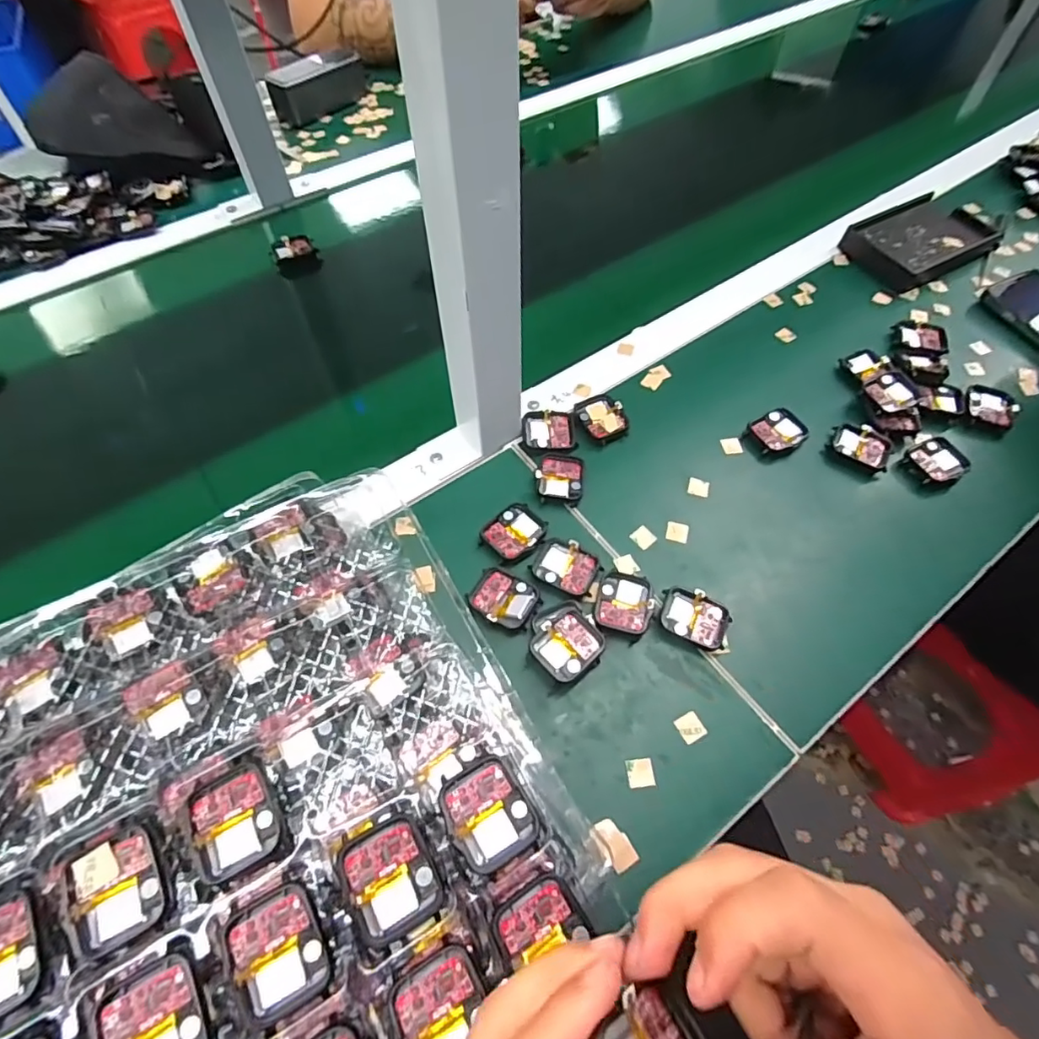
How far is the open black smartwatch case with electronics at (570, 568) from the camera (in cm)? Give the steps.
Endpoints: (538, 552), (595, 580)
Physical size ≈ 4.5 cm
Apparent size = √((595 − 538)² + (580 − 552)²) = 64 px
Focal length ≈ 550 px
Distance = focal length × physical size / apparent size = 550 × 4.5 / 64 = 38.7 cm
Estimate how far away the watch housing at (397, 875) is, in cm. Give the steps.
Endpoints: (367, 832), (410, 931)
Physical size ≈ 4.8 cm
Apparent size = √((410 − 367)² + (931 − 832)²) = 108 px
Distance = focal length × physical size / apparent size = 550 × 4.8 / 108 = 24.4 cm
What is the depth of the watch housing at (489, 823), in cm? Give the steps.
Endpoints: (461, 775), (514, 858)
Physical size ≈ 4.6 cm
Apparent size = √((514 − 461)² + (858 − 775)²) = 98 px
Distance = focal length × physical size / apparent size = 550 × 4.6 / 98 = 25.8 cm
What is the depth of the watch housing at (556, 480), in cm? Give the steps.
Endpoints: (559, 454), (560, 502)
Physical size ≈ 3.8 cm
Apparent size = √((560 − 559)² + (502 − 454)²) = 48 px
Distance = focal length × physical size / apparent size = 550 × 3.8 / 48 = 43.5 cm
